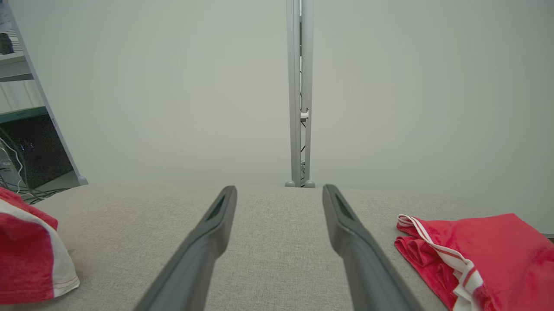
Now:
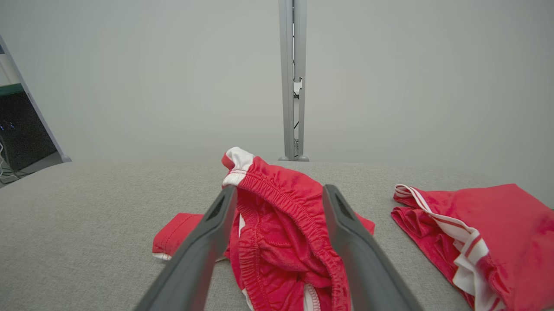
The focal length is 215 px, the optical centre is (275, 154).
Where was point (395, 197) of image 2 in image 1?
[398, 226]
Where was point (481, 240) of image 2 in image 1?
[476, 271]
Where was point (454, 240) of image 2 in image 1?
[454, 270]
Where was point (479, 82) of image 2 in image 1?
[479, 111]
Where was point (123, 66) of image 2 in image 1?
[142, 95]
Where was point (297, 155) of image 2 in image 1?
[304, 178]
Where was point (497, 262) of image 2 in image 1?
[491, 292]
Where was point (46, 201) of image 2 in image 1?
[69, 223]
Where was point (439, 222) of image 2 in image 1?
[439, 252]
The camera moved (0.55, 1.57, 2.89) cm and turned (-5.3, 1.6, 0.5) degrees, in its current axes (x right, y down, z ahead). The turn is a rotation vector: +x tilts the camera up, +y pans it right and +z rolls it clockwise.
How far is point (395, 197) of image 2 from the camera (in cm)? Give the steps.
Match in image 1: (398, 226)
Lens distortion: small
With the camera's turn undone = (398, 226) rotated by (5.3, -1.6, -0.5) degrees = (388, 203)
Disparity in x = 388 − 395 = -7 px, too small to triangulate
Estimated depth ≈ 31.9 cm
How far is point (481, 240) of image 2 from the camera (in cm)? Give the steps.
Match in image 1: (476, 271)
Lens distortion: too large to triangulate
Estimated depth ≈ 18.2 cm
